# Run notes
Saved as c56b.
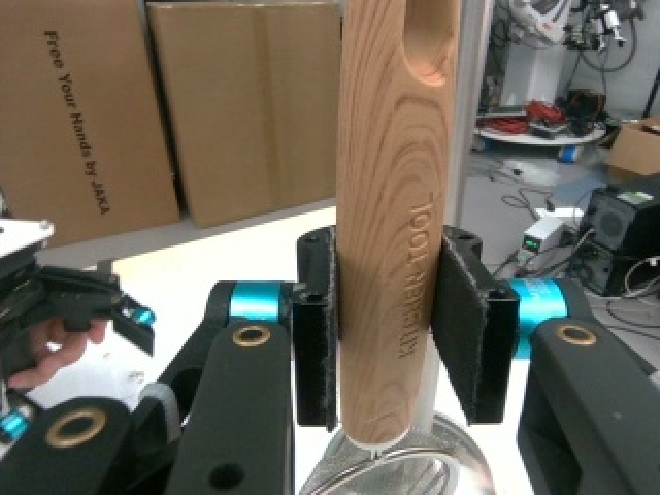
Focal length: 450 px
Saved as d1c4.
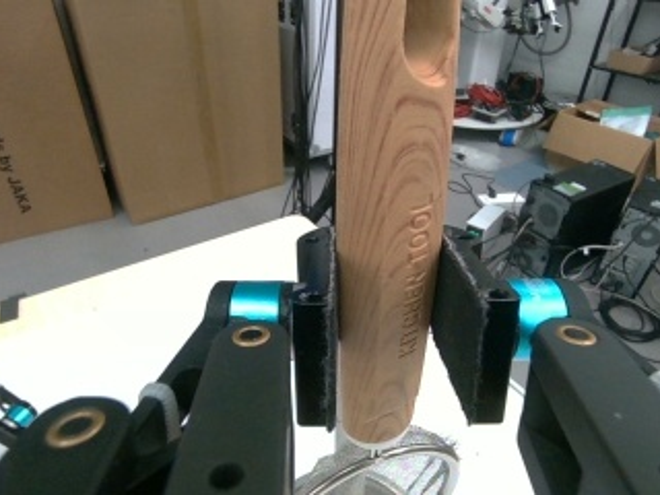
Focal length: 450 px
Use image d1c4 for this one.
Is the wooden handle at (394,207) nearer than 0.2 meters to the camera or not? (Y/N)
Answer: Y
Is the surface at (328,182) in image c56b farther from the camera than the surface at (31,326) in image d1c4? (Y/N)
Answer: Y
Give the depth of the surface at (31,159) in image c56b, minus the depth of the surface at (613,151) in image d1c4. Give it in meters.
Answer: -0.54 meters
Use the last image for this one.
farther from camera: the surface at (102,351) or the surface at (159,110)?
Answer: the surface at (159,110)
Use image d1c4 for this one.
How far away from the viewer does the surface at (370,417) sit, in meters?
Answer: 0.11 meters
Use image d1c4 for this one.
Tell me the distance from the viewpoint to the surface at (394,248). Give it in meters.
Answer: 0.09 meters
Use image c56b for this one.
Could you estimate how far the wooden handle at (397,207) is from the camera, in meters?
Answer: 0.09 meters
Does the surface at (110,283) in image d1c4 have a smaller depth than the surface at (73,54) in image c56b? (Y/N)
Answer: Y
